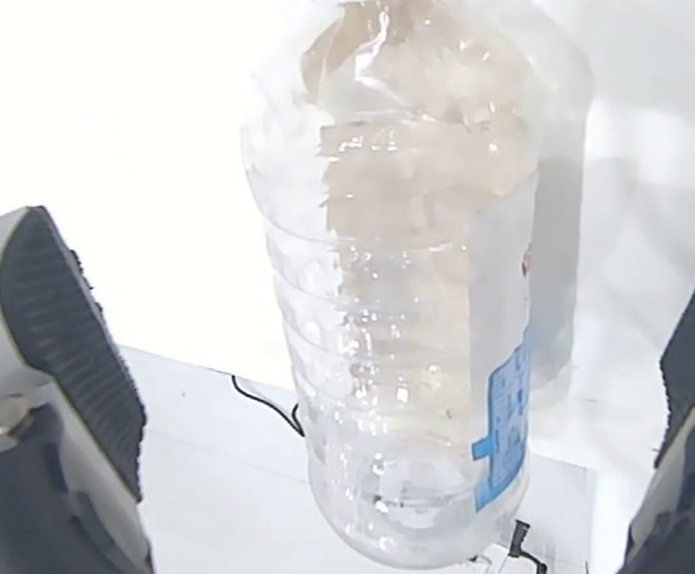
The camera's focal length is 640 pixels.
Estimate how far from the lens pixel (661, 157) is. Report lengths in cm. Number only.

14.6

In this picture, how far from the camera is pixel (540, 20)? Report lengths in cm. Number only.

13.9

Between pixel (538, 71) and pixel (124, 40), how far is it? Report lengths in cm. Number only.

12.9

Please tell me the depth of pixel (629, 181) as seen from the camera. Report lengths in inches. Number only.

6.0

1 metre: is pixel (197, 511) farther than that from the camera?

yes

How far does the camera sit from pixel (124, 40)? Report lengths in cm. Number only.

19.6

